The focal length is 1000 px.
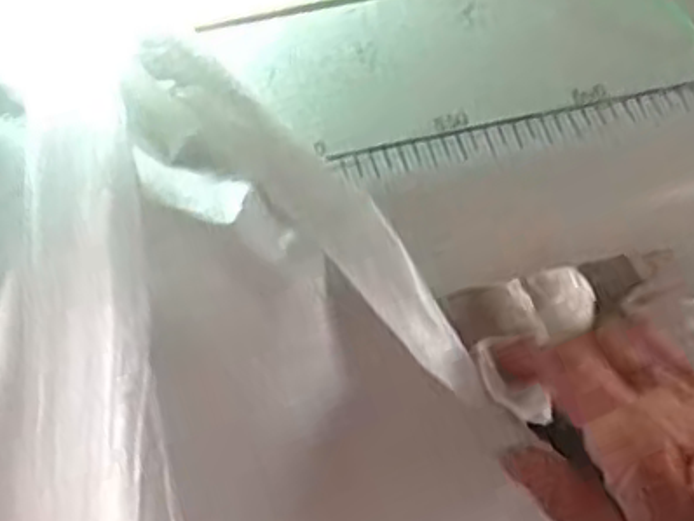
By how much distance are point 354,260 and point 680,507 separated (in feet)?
0.404

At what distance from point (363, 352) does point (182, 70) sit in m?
0.111

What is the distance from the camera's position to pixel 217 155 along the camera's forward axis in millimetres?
329

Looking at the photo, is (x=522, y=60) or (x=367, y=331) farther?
(x=522, y=60)

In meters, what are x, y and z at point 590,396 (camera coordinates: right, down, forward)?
(0.077, 0.043, 0.323)

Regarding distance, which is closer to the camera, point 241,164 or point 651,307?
point 241,164

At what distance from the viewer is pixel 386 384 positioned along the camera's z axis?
13.29 inches

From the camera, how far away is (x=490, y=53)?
1.197 ft

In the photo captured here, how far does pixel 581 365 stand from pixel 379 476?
0.258 feet

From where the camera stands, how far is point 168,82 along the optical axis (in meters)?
0.331

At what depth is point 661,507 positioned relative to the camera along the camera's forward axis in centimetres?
30.9

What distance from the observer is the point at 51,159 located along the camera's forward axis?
0.287 m

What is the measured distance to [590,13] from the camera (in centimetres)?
37.0

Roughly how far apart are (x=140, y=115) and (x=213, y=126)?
2.5 centimetres

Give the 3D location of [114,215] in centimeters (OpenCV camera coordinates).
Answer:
(-6.7, -1.3, 28.3)

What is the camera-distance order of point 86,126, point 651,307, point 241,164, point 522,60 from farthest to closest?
point 651,307, point 522,60, point 241,164, point 86,126

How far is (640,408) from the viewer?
31.6cm

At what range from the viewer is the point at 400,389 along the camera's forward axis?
0.338 m

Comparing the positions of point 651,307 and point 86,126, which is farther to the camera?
point 651,307

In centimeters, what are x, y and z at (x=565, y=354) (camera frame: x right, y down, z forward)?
(7.1, 3.1, 33.5)

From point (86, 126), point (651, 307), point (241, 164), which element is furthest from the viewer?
point (651, 307)

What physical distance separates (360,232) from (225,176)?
4.8cm

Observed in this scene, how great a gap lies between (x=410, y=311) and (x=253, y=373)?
0.182ft
